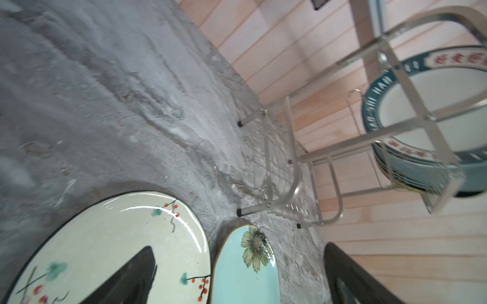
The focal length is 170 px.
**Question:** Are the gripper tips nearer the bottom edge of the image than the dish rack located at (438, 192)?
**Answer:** Yes.

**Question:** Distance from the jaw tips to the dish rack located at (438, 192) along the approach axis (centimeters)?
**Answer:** 18.9 centimeters.

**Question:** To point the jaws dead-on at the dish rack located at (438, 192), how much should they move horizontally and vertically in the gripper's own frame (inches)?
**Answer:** 14.5 inches right, then 4.4 inches down.

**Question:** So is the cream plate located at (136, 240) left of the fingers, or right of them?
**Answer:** Left.

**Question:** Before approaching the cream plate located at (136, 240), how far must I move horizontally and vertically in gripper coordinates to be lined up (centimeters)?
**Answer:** 12.4 centimeters left, then 9.0 centimeters down.

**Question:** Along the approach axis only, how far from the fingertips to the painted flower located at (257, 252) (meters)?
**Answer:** 0.173 meters.

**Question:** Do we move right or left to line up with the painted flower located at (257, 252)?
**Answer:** Right.

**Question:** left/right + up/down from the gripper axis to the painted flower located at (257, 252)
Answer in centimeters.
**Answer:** 4.0 centimeters right, then 24.7 centimeters down.

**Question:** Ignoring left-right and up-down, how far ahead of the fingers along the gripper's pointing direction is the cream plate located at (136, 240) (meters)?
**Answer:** 0.078 meters.

